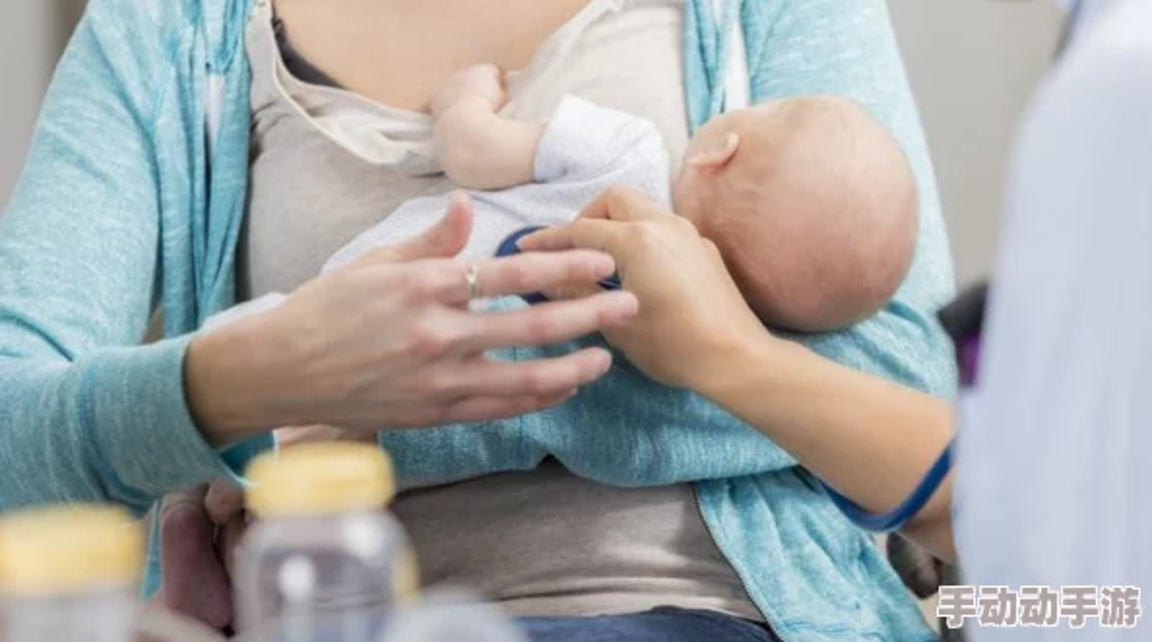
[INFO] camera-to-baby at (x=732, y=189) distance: 1.197 m
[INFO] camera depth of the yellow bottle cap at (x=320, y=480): 0.814 m
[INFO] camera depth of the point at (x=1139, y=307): 0.740 m
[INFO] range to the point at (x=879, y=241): 1.182 m
